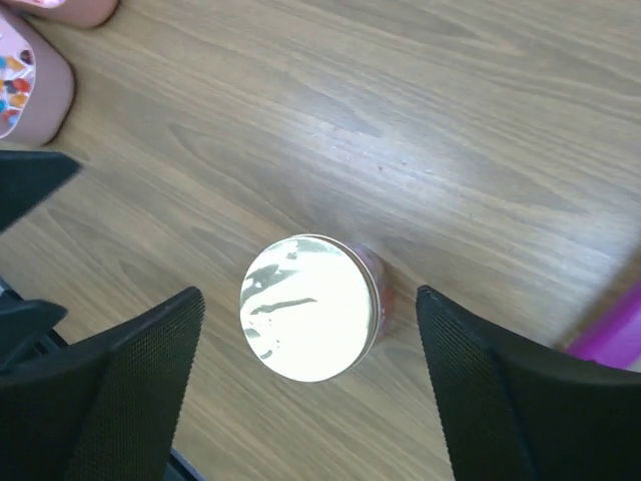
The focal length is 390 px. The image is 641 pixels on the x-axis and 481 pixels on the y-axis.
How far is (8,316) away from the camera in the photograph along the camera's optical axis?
13.5 centimetres

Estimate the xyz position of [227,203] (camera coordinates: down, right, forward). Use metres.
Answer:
(-0.032, -0.079, 0.324)

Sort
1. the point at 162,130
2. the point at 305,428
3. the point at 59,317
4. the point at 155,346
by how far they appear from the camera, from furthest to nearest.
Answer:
the point at 162,130 → the point at 305,428 → the point at 59,317 → the point at 155,346

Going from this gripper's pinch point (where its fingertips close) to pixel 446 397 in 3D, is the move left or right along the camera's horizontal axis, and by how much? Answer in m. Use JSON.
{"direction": "right", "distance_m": 0.041}

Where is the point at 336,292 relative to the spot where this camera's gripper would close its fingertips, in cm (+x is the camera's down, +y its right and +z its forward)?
(0.7, 1.3, 6.4)

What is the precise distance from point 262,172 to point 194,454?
0.247m

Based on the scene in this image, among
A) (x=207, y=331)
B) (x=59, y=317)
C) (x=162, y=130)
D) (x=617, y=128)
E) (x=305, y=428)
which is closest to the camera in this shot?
(x=59, y=317)

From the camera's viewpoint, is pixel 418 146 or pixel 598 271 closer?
pixel 598 271

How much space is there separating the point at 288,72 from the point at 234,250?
0.478 feet

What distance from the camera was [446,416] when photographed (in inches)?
4.40

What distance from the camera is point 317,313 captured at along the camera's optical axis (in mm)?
216

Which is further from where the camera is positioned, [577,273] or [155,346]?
[577,273]

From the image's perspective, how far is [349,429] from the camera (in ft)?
0.922

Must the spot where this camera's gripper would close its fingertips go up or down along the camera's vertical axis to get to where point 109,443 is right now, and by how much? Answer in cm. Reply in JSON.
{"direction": "down", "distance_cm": 2.3}

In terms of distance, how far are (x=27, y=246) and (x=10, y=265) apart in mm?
38

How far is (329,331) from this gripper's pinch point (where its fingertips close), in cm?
7.1

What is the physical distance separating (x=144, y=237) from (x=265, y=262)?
0.185 m

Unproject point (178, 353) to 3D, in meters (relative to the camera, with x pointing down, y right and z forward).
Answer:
(0.034, -0.045, 0.122)

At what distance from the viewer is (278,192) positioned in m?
0.305

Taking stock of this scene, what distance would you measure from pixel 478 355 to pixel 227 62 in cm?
31.7

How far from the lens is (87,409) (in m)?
0.076

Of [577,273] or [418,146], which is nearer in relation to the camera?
[577,273]

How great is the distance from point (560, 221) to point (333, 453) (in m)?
0.220

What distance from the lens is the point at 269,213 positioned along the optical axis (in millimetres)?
308

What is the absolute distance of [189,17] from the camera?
34.2 cm

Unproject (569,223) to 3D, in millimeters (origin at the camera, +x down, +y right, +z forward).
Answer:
(-11, 145, 229)

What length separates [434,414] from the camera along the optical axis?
10.16 inches
